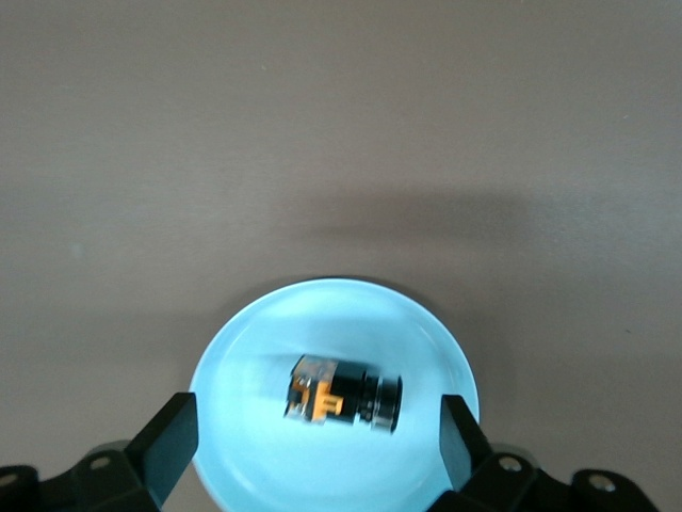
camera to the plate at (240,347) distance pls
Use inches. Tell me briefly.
Maybe 10.4 inches.
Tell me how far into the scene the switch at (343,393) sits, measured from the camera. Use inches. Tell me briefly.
The camera is 9.4 inches from the switch at (343,393).
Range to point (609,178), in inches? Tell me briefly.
The depth is 10.4 inches.
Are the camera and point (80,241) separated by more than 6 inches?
yes
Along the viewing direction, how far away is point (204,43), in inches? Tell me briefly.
Close to 9.9 inches.
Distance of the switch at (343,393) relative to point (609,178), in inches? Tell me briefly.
That's roughly 8.5 inches.
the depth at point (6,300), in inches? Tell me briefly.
Close to 10.5 inches.
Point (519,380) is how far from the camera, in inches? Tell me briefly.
About 11.0 inches from the camera.
